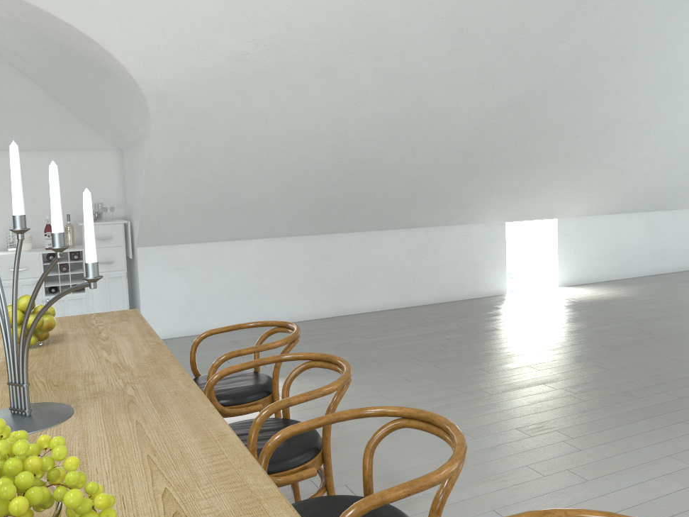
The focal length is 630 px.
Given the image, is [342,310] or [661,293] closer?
[342,310]

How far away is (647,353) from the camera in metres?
5.00

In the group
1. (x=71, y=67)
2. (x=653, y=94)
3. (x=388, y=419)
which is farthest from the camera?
(x=653, y=94)

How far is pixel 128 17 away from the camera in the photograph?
378 centimetres

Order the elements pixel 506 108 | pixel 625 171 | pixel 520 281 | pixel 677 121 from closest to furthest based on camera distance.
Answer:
pixel 506 108 < pixel 677 121 < pixel 625 171 < pixel 520 281

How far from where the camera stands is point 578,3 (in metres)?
4.79

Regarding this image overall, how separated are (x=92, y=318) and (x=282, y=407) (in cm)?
148

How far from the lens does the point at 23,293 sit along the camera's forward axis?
19.0ft

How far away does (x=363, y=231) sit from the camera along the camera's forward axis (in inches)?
274

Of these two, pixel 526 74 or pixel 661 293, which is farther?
pixel 661 293

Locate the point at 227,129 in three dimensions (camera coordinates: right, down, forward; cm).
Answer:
(-91, -101, 490)

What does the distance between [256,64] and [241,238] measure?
2325 millimetres

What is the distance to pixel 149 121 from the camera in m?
4.62

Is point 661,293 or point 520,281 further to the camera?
point 520,281

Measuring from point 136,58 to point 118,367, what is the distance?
2572 mm

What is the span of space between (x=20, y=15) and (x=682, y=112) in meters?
6.32

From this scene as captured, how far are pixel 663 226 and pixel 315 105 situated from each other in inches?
250

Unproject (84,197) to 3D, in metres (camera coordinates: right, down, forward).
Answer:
(-0.63, -0.15, 1.52)

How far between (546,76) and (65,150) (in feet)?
15.3

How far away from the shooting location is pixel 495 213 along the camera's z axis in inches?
296

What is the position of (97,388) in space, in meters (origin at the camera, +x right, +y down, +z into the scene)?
(-0.77, 0.40, 1.97)

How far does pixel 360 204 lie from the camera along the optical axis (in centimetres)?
645

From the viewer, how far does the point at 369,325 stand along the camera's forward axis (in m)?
6.41
